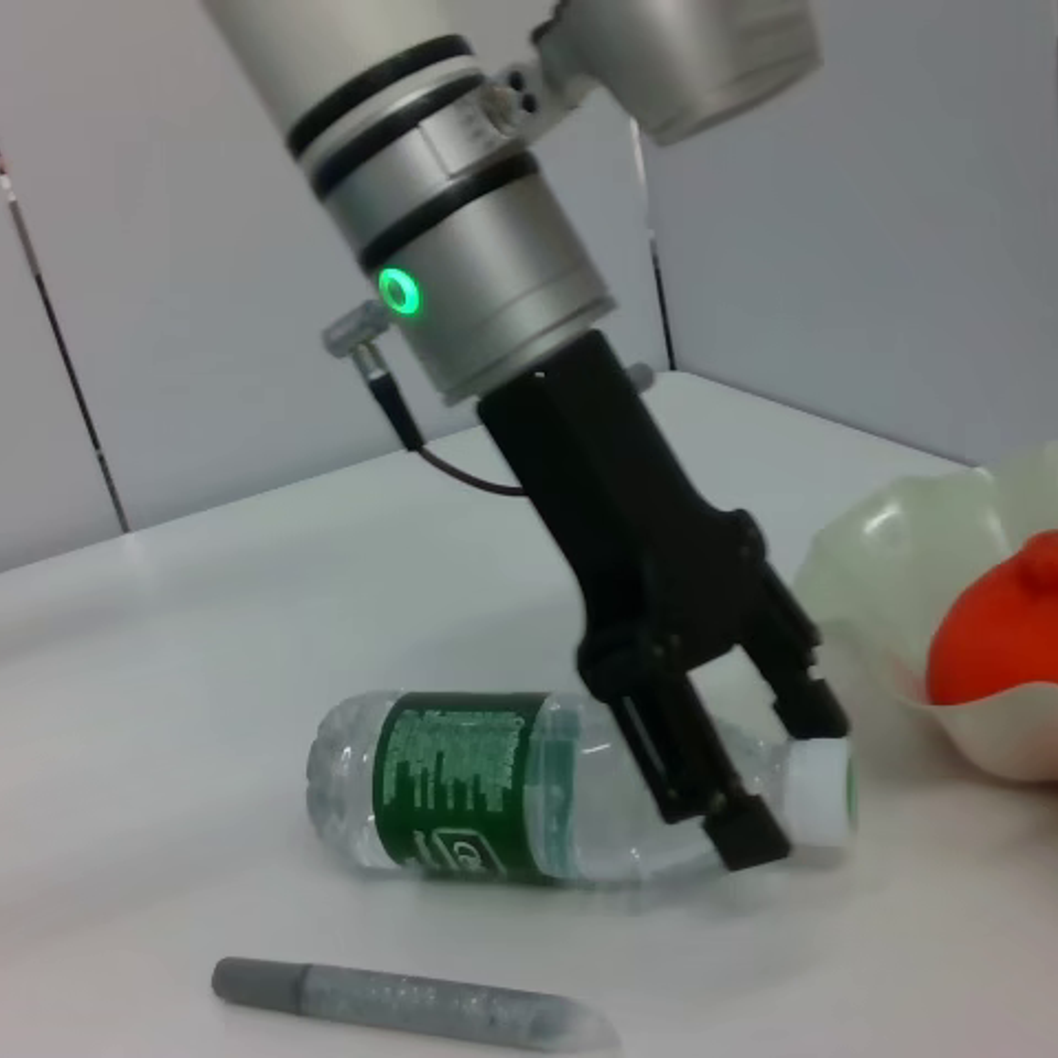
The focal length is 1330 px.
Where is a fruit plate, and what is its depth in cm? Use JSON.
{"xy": [882, 574], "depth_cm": 53.3}
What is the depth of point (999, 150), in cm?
61.3
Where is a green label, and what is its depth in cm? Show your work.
Pixel: (450, 754)
Edges: (453, 872), (462, 694)
Size in pixels = √((462 − 453)² + (872 − 694)²) = 178 px
Actual size ≈ 5.7 cm
Depth = focal length × actual size / size in pixels = 1330 × 5.7 / 178 = 42.6 cm
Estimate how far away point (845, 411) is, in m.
0.79
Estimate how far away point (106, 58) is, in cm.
78.3
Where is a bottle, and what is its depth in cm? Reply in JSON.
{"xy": [521, 787], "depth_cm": 41.4}
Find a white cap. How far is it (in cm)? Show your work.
Pixel: (818, 781)
Edges: (818, 741), (818, 847)
Size in pixels = 847 − 741 = 106 px
Actual size ≈ 3.1 cm
Depth = focal length × actual size / size in pixels = 1330 × 3.1 / 106 = 38.9 cm
